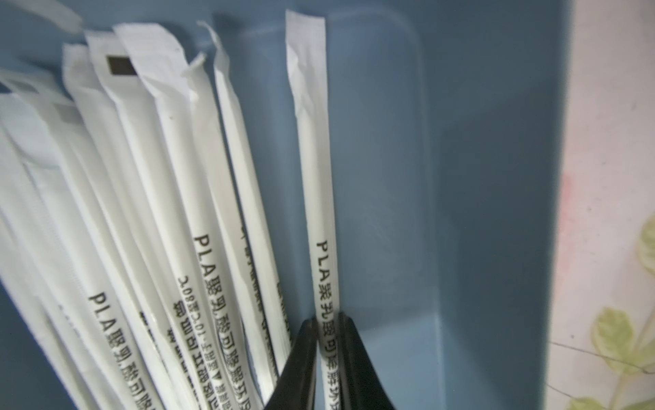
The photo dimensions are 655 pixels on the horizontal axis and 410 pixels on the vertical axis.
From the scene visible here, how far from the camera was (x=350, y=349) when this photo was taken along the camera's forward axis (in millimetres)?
75

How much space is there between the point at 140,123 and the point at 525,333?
129mm

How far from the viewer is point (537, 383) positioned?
64mm

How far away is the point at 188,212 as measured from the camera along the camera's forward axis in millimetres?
80

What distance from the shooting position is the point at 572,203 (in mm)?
96

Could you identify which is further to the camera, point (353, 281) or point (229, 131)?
point (353, 281)

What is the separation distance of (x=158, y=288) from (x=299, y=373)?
61 mm

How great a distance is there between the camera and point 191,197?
0.079 m

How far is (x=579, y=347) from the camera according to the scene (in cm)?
11.3

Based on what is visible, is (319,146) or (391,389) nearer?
(319,146)

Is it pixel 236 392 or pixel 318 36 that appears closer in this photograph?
pixel 318 36

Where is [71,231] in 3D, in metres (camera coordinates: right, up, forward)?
(-0.088, -0.010, 0.079)

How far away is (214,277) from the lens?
87 millimetres

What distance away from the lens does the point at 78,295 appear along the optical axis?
0.085 meters

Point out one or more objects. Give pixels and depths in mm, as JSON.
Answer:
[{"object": "storage box", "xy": [461, 213], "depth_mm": 79}]

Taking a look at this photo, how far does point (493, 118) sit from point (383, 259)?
0.194 ft

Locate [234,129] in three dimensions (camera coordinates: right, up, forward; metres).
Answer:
(-0.030, 0.022, 0.076)

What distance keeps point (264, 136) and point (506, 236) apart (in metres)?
0.081
